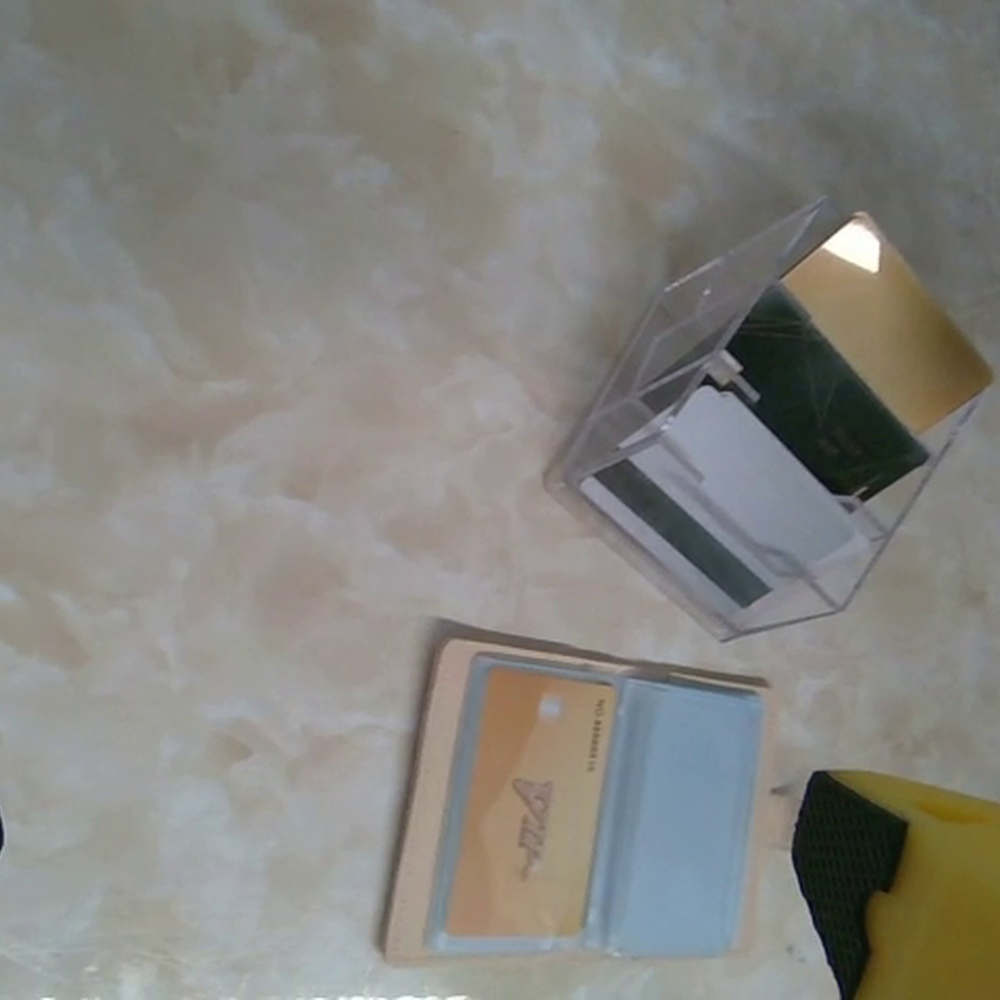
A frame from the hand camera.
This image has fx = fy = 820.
1. I need the length of the gold card near (544, 728). Round it. Write numbers in words.
nine centimetres
